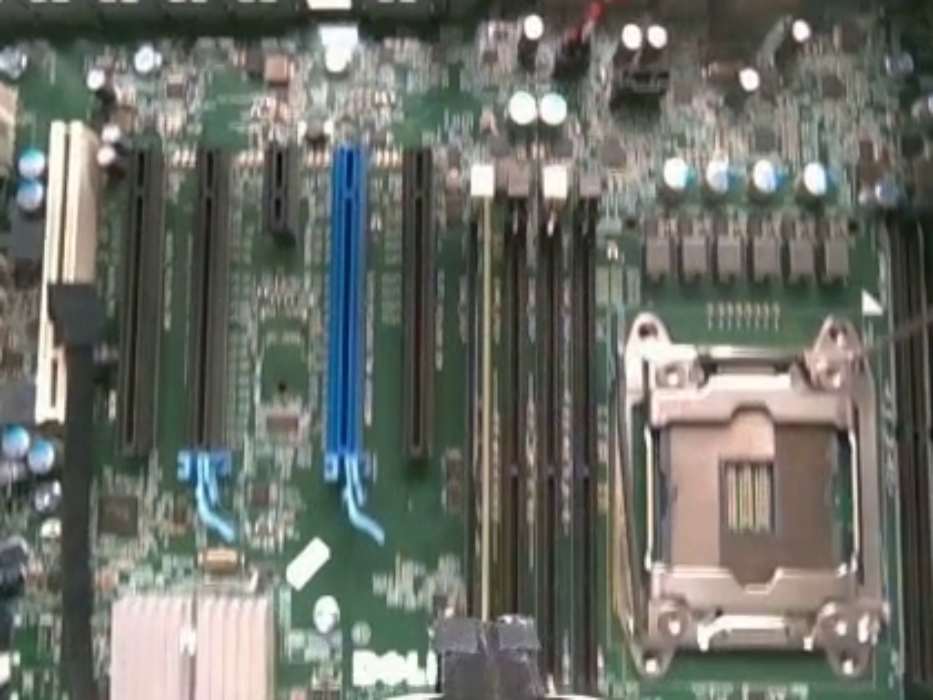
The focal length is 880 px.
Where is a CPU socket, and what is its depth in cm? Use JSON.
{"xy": [749, 523], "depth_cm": 24.9}
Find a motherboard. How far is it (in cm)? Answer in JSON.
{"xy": [498, 314], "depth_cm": 25.6}
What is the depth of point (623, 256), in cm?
26.0
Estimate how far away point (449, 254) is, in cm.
26.0
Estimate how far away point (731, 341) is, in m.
0.257
